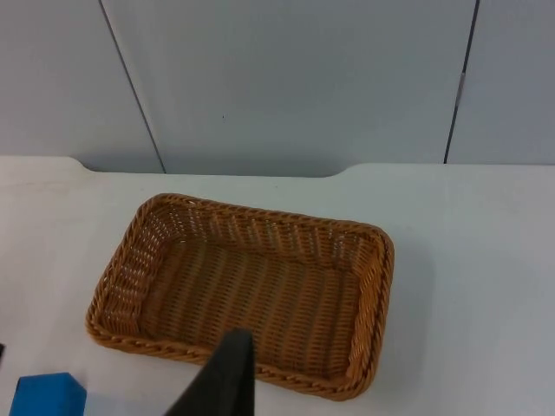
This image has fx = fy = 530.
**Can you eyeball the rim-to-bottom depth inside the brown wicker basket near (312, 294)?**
0.055 m

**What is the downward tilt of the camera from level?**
47°

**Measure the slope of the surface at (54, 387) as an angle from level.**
2°

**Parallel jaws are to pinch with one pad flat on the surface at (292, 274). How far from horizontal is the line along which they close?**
90°

